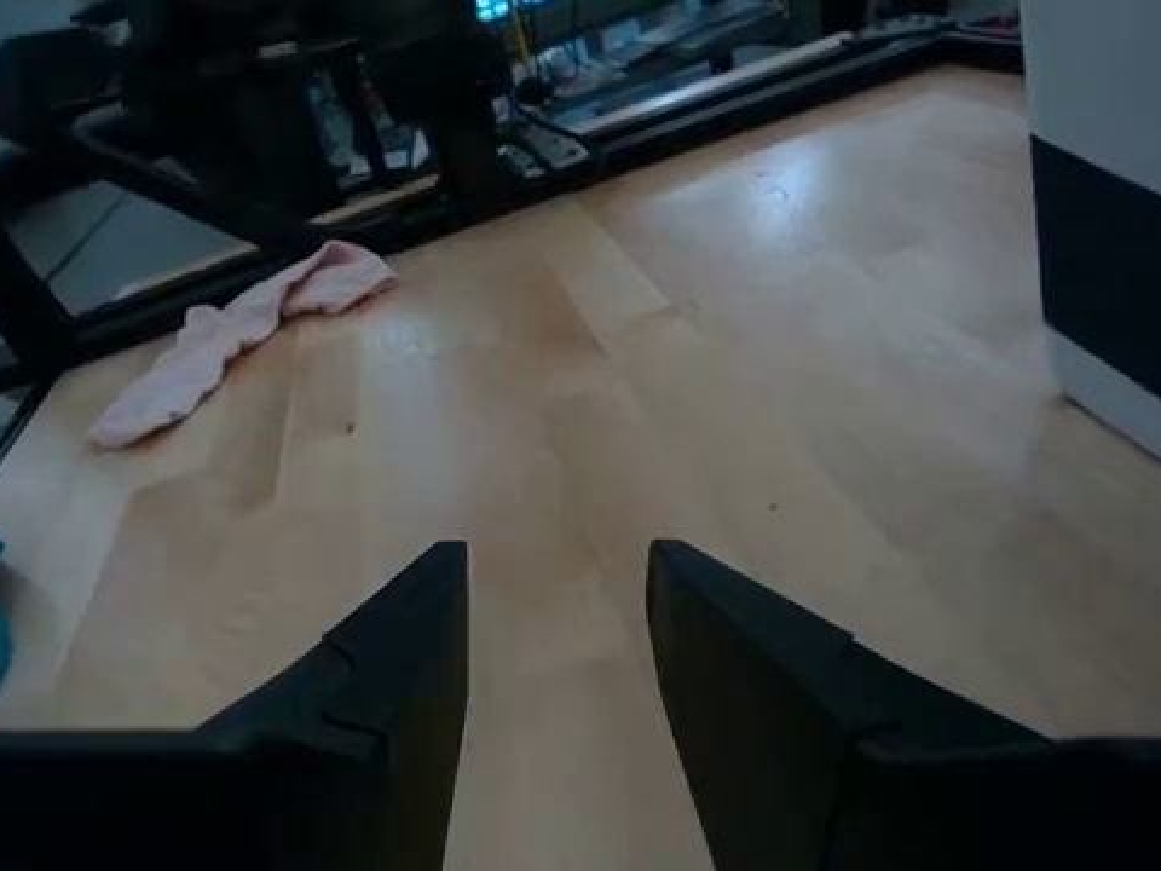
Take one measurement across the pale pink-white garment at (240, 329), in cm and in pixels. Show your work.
Actual size ≈ 21.3 cm
Edges: (97, 420), (365, 251)
Size in pixels = √((365 - 97)² + (420 - 251)²) = 317 px
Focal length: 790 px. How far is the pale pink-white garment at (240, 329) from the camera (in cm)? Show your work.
Distance = focal length × actual size / size in pixels = 790 × 21.3 / 317 = 53.1 cm
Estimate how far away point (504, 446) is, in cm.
35.1
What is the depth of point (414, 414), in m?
0.40
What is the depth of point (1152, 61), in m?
0.18
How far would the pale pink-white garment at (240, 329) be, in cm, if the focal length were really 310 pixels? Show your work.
Distance = focal length × actual size / size in pixels = 310 × 21.3 / 317 = 20.8 cm
